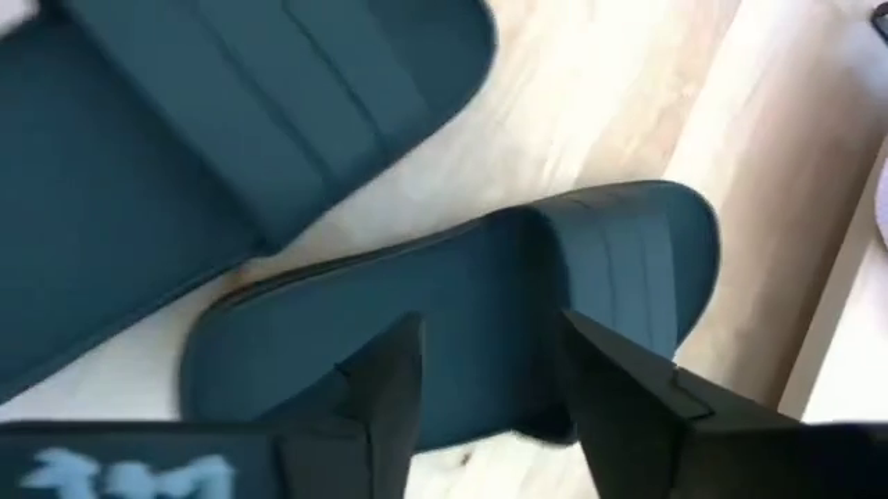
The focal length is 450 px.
What's the range from the camera to the wide strap seen at (x=279, y=85) (centimetres)? Answer in a sentence. Its depth is about 13.0 centimetres.
Verify: TCP axis passes within 4 centimetres of the wide strap seen at (x=279, y=85). nope
